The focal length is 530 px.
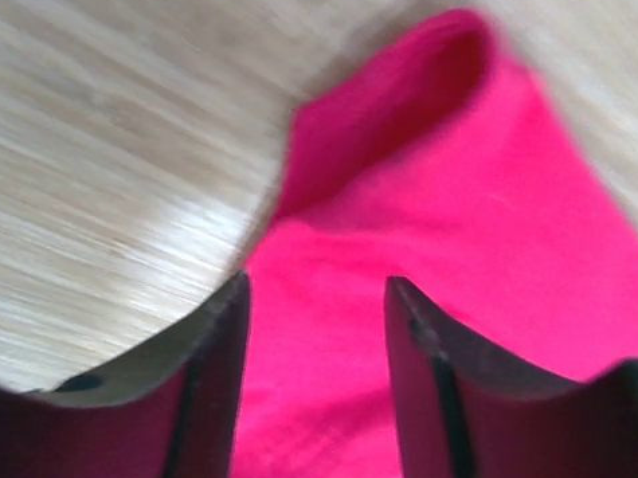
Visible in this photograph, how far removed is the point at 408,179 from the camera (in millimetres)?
172

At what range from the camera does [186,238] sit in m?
0.171

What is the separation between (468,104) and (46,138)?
0.123m

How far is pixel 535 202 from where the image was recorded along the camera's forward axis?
0.616 feet

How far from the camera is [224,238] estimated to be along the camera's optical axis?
6.84 inches

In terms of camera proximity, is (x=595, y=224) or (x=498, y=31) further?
(x=595, y=224)

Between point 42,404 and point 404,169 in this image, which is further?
point 404,169

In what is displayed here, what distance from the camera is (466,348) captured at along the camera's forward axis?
9.1 cm

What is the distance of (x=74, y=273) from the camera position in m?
0.169

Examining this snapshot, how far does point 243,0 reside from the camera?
0.136 metres

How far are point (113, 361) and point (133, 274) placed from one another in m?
0.091

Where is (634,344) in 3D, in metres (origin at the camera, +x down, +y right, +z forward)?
(0.050, 0.151, 0.247)

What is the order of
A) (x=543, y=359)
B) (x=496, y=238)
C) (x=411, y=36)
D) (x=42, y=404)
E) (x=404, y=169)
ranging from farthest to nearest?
(x=543, y=359), (x=496, y=238), (x=404, y=169), (x=411, y=36), (x=42, y=404)

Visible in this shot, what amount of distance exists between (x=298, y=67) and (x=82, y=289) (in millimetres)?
99

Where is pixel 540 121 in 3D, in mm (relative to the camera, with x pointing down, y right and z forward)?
(-39, 74, 172)

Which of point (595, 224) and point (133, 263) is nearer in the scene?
point (133, 263)

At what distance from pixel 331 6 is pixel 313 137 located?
3.8 cm

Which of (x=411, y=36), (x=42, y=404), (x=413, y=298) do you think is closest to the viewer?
(x=42, y=404)

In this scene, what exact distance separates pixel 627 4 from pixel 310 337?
0.155 meters

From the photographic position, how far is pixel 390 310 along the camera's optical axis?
0.448ft

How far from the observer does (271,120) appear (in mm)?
155

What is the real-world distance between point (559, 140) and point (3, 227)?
0.589 ft

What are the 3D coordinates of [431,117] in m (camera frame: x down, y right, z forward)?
(-0.038, 0.035, 0.161)
